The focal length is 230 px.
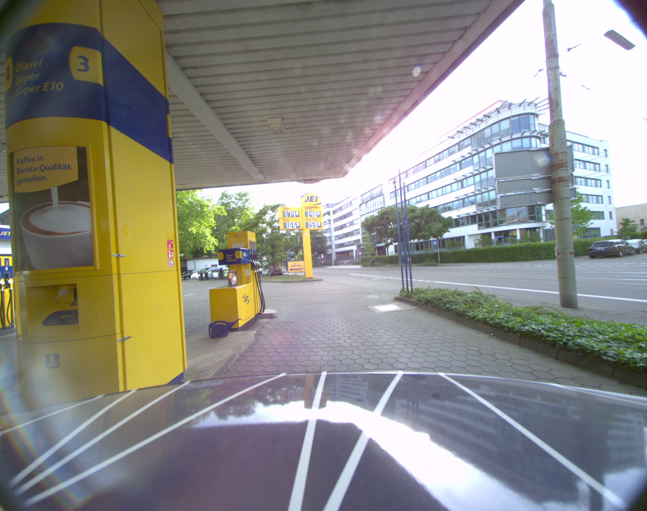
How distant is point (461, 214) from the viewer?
37760mm

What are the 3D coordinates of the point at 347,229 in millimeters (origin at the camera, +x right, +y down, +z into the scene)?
(7508, -9260, 74196)

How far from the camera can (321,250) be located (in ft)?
212

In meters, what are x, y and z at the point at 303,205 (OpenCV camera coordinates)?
(-1.99, -4.81, 20.83)

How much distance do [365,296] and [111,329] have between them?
31.5 ft

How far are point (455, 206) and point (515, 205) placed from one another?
1490 inches

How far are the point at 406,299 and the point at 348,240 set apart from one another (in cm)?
6697

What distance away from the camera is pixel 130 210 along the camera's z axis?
7.21 ft

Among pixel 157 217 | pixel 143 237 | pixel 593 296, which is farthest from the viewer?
pixel 593 296

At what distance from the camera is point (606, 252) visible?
67.8 ft

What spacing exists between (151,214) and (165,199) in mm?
307

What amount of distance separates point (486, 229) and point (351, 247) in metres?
41.5

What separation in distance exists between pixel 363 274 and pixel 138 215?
75.3 feet

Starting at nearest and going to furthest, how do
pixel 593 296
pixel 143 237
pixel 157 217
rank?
pixel 143 237 → pixel 157 217 → pixel 593 296

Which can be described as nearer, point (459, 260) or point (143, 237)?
point (143, 237)

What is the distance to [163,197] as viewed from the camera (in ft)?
8.58

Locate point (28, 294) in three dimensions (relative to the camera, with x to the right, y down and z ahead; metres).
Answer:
(-2.27, 0.28, 1.74)

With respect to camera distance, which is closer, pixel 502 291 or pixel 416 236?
pixel 502 291

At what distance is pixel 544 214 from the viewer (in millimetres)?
30672

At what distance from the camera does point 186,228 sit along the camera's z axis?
3433 centimetres

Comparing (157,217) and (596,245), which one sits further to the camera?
(596,245)

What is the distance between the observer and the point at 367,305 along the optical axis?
27.9 feet

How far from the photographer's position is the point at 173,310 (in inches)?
106
